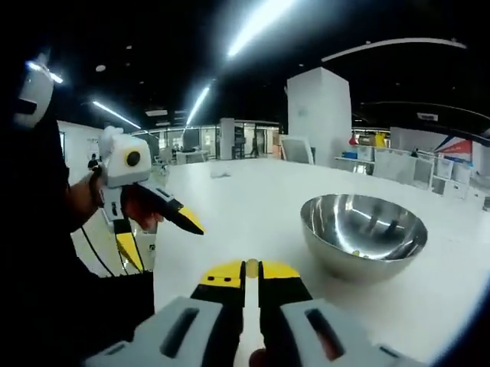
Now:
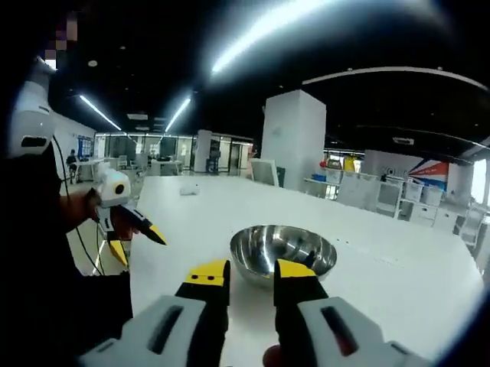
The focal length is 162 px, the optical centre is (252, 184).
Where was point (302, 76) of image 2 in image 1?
[320, 53]
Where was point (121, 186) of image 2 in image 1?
[135, 154]
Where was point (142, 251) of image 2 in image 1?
[169, 246]
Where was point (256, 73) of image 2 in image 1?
[273, 54]
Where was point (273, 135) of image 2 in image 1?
[299, 116]
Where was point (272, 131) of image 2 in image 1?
[297, 111]
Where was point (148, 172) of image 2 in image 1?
[173, 164]
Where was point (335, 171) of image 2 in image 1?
[366, 148]
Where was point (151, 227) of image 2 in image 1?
[181, 210]
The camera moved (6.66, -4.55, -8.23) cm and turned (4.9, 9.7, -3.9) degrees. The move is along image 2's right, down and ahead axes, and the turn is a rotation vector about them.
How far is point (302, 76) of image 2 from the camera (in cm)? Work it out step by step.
Match in image 1: (320, 53)
Lens distortion: too large to triangulate
Depth ≈ 255.3 cm
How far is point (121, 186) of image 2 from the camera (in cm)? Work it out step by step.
Match in image 1: (135, 154)
Lens distortion: too large to triangulate
Depth ≈ 23.6 cm
